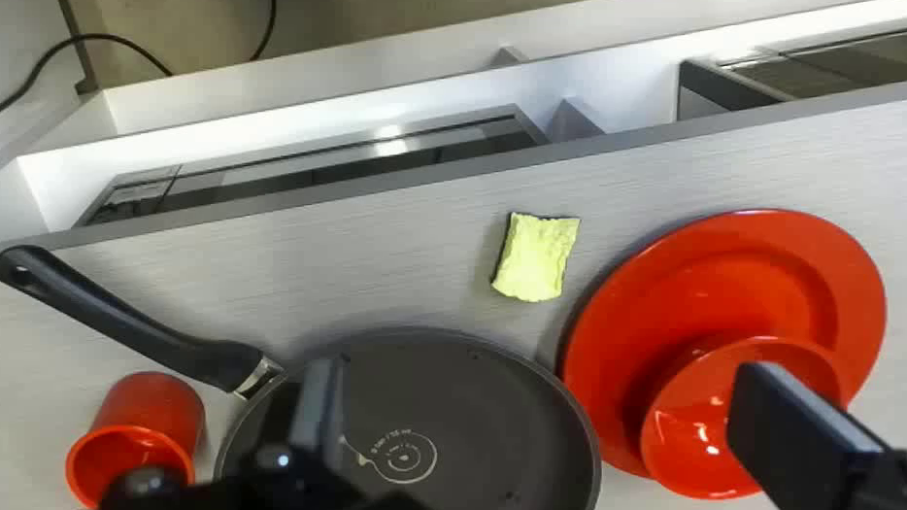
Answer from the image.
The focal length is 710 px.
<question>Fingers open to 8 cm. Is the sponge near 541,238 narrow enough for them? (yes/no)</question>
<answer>Yes</answer>
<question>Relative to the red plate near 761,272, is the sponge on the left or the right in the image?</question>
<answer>Left</answer>
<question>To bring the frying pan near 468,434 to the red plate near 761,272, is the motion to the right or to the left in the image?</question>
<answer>Right</answer>
